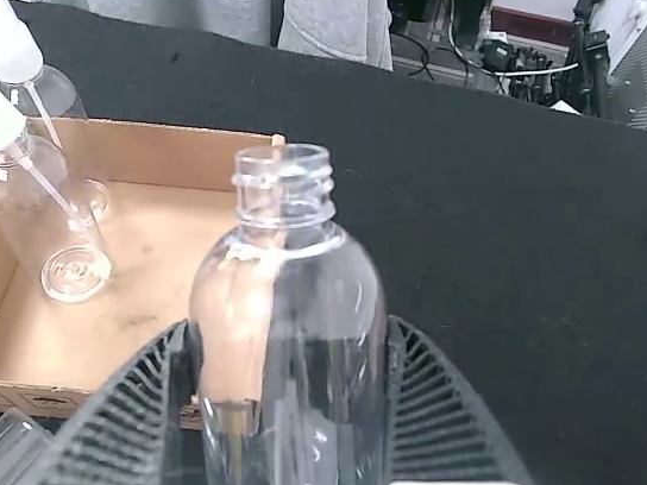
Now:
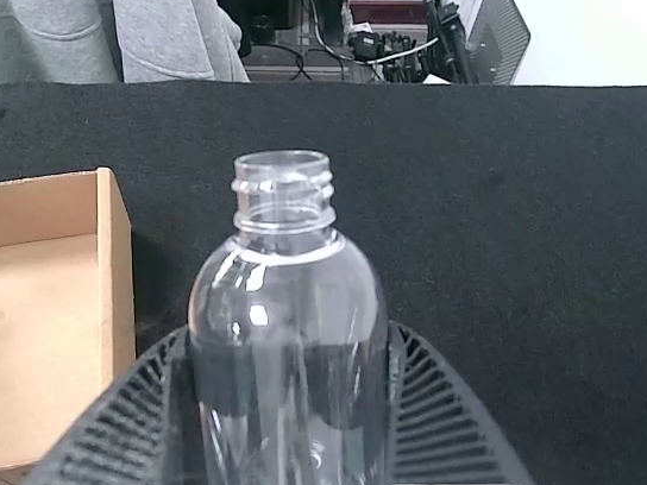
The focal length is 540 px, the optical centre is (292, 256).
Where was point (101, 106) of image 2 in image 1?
[268, 70]
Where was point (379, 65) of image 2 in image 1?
[507, 79]
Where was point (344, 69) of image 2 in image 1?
[468, 75]
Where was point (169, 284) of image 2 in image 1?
hidden
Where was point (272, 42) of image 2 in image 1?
[402, 32]
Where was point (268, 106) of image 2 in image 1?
[431, 104]
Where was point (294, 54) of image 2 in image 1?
[421, 48]
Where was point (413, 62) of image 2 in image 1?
[543, 83]
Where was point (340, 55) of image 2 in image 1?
[468, 60]
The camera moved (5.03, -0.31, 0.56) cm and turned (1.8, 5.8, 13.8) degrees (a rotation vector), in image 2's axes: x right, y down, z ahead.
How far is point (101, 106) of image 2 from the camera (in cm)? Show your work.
Same point in image 1: (268, 70)
Lens distortion: small
With the camera's turn undone = (268, 70) rotated by (-1.8, -5.8, -13.8) degrees = (172, 104)
Disparity in x = 172 − 101 = 71 px
Pixels from centre = 172 − 292 = -120 px
Depth = (focal length × move right − pixels from centre × move ahead) / disparity = (540 × 5.03 − (-120) × 0.56) / 71 = (2716.2 − (-67.2)) / 71 = 2783.4 / 71 = 39.2 cm
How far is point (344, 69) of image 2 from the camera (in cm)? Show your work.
Same point in image 1: (468, 75)
Lens distortion: small
With the camera's turn undone = (468, 75) rotated by (-1.8, -5.8, -13.8) degrees = (364, 68)
Disparity in x = 364 − 344 = 20 px
Pixels from centre = 364 − 292 = 72 px
Depth = (focal length × move right − pixels from centre × move ahead) / disparity = (540 × 5.03 − 72 × 0.56) / 20 = (2716.2 − 40.32) / 20 = 2675.88 / 20 = 133.8 cm
